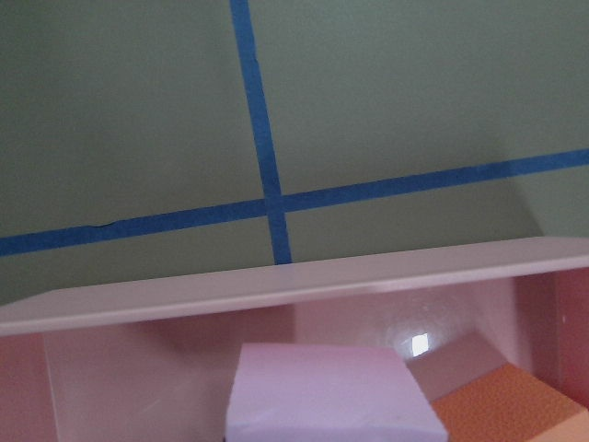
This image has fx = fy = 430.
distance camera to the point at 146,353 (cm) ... 24
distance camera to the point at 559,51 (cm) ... 25
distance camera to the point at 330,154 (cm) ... 24
